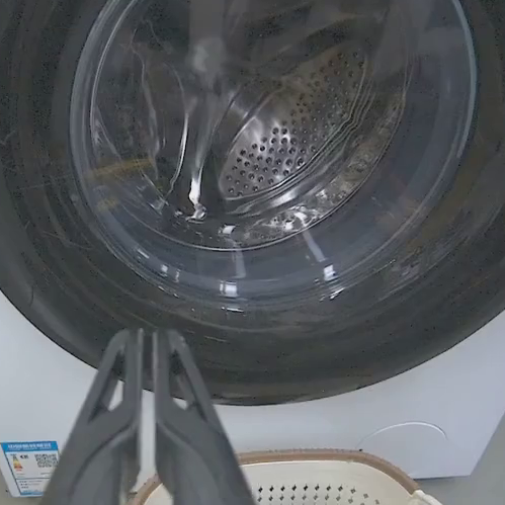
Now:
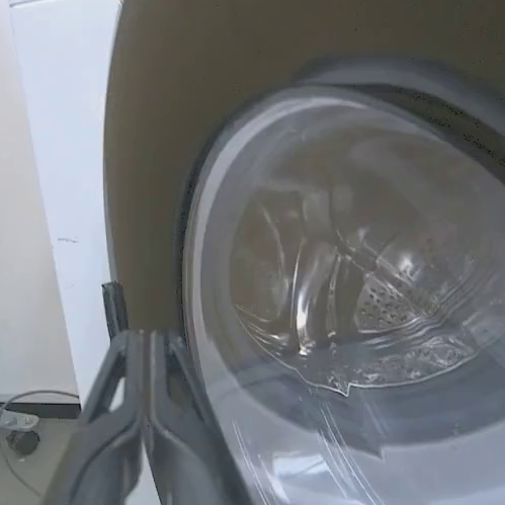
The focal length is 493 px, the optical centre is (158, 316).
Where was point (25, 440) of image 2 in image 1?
out of view
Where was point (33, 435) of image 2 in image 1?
out of view
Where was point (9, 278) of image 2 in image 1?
out of view
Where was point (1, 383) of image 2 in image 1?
out of view
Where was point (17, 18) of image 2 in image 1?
out of view
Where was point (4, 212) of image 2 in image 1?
out of view
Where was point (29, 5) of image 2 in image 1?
out of view
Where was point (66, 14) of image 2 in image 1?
out of view
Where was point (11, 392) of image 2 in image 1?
out of view
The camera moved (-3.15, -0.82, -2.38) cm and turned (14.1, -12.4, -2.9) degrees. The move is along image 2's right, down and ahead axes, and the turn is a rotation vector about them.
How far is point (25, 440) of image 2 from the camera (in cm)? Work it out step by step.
In image 1: out of view, so can't triangulate
Depth by eye: about 108.5 cm
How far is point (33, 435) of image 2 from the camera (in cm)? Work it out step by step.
In image 1: out of view, so can't triangulate
Depth by eye: about 109.3 cm
